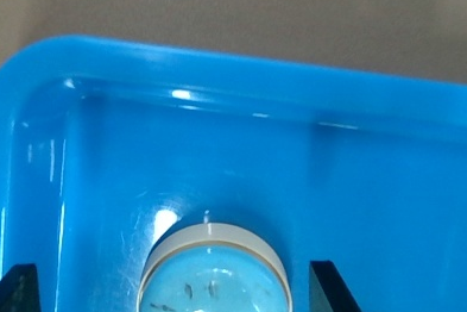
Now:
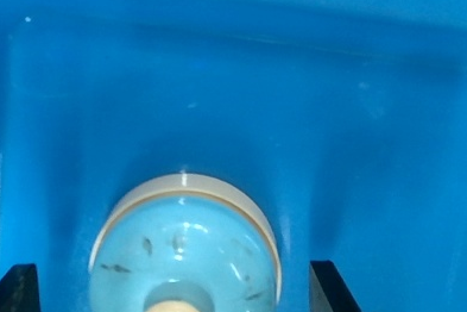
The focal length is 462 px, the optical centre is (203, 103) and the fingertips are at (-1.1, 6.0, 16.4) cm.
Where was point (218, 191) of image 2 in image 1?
[238, 238]
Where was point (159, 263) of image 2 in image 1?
[197, 304]
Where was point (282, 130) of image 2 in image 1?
[289, 186]
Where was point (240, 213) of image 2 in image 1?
[257, 257]
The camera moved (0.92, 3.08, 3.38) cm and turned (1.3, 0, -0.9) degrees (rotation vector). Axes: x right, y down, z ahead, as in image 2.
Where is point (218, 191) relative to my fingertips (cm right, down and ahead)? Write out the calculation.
In image 1: (238, 238)
Lens distortion: small
With the camera's turn undone = (238, 238) rotated by (-1.3, 0, 0.9) degrees = (236, 250)
Parallax in y = 250 - 191 = 59 px
Pixels from centre = 250 - 103 = 147 px
Depth = (focal length · move down - pixels from centre · move ahead) / parallax = (462 · 3.08 - 147 · 3.38) / 59 = (1422.96 - 496.86) / 59 = 926.1 / 59 = 15.7 cm
Right of the camera = (x - centre x) · depth / focal length = (218 - 203) · 15.7 / 462 = 0.5 cm
Down from the camera = (y - centre y) · depth / focal length = (191 - 103) · 15.7 / 462 = 3.0 cm
Offset = (right, down, depth) - fingertips = (0.5, 3.0, 15.7) - (-1.1, 6.0, 16.4) = (1.6, -3.0, -0.7) cm
Between the fingers? no
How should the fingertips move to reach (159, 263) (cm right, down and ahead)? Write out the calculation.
In image 1: (197, 304)
Lens distortion: small
With the camera's turn undone = (197, 304) rotated by (-1.3, 0, 0.9) degrees = (194, 316)
Parallax in y = 316 - 263 = 53 px
Pixels from centre = 316 - 103 = 213 px
Depth = (focal length · move down - pixels from centre · move ahead) / parallax = (462 · 3.08 - 213 · 3.38) / 53 = (1422.96 - 719.94) / 53 = 703.02 / 53 = 13.3 cm
Right of the camera = (x - centre x) · depth / focal length = (159 - 203) · 13.3 / 462 = -1.3 cm
Down from the camera = (y - centre y) · depth / focal length = (263 - 103) · 13.3 / 462 = 4.6 cm
Offset = (right, down, depth) - fingertips = (-1.3, 4.6, 13.3) - (-1.1, 6.0, 16.4) = (-0.2, -1.4, -3.1) cm
Between the fingers? maybe
